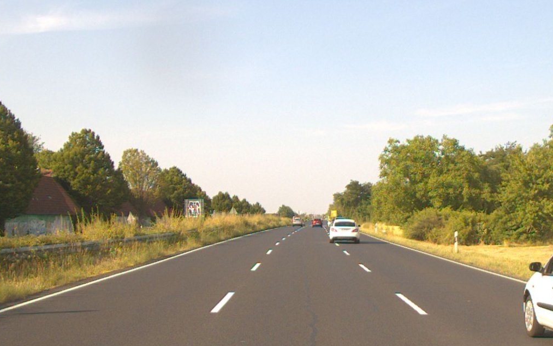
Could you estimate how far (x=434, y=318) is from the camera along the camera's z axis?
46.2 feet

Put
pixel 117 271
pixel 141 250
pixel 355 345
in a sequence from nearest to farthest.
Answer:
pixel 355 345 → pixel 117 271 → pixel 141 250

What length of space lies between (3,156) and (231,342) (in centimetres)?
6370

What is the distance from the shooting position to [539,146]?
70.6 metres

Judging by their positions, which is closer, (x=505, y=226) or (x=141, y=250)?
(x=141, y=250)

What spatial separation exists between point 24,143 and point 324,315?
64.4 m

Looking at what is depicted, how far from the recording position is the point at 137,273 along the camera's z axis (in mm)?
24642

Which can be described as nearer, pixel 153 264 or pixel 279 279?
pixel 279 279

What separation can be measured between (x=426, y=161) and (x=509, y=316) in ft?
216

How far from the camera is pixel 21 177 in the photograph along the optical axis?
2895 inches

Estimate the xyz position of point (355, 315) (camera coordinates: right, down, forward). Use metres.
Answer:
(1.28, 2.21, 14.25)

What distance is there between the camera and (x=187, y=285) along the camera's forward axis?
20.5m

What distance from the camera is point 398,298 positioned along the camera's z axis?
55.0ft

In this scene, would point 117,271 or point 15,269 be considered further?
point 117,271

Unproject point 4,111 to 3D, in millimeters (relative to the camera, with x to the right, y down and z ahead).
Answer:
(-22448, -4815, 74678)

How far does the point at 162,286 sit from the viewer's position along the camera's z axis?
2042 centimetres

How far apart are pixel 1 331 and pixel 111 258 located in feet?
57.9

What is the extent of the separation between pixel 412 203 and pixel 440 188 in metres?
3.34

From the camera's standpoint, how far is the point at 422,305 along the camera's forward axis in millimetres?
15979

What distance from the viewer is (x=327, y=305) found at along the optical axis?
51.5 ft

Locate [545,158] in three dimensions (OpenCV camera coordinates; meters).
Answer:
(21.21, -1.14, 68.71)

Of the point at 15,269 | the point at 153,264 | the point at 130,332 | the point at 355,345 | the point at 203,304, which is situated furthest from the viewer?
the point at 153,264

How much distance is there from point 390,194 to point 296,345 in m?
67.2
